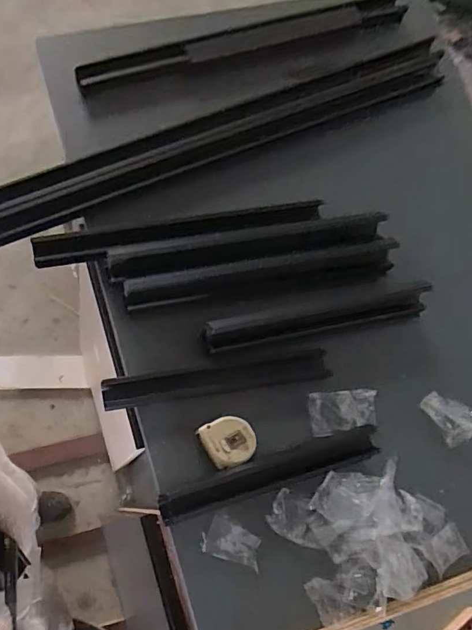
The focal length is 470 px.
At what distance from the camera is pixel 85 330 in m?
1.39

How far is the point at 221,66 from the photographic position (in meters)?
0.86

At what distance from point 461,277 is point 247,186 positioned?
0.34 m

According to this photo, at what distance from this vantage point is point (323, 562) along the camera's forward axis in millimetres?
587

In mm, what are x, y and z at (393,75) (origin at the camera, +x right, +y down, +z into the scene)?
(233, -363, 941)

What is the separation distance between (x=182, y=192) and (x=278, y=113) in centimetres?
21.1

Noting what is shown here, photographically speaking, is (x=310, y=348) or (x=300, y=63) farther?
(x=300, y=63)

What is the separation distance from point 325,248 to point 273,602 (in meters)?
0.49

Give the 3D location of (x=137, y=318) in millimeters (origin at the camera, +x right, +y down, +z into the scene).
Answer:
(-144, 10, 657)

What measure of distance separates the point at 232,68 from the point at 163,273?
0.39 m

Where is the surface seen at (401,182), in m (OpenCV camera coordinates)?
(0.232, -0.179, 0.838)

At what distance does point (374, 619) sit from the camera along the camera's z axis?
1.836 feet

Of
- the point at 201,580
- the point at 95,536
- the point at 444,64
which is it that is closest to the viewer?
the point at 201,580

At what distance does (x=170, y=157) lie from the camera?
2.506ft

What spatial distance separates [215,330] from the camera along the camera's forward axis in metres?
0.65

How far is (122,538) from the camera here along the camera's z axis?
3.833ft

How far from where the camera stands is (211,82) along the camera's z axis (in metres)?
0.84

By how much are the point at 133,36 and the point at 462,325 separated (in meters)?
0.67

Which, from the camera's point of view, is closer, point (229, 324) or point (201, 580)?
point (201, 580)

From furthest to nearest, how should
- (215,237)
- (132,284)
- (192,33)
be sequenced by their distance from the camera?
1. (192,33)
2. (215,237)
3. (132,284)

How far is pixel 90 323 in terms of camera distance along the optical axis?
1.39m

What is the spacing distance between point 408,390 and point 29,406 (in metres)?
1.03
